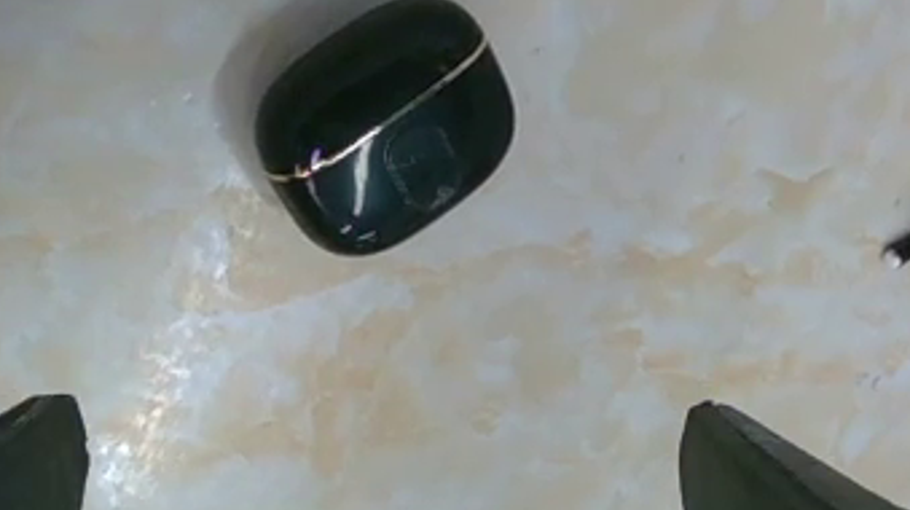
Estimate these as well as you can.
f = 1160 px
Prompt: Ignore everything else; how wide is the black oval charging case seen at <390, 108>? (in m) Just the number.
Response: 0.052

Prompt: How far does the camera sit from the black oval charging case seen at <390, 108>? (in m) Just the number.
Response: 0.227

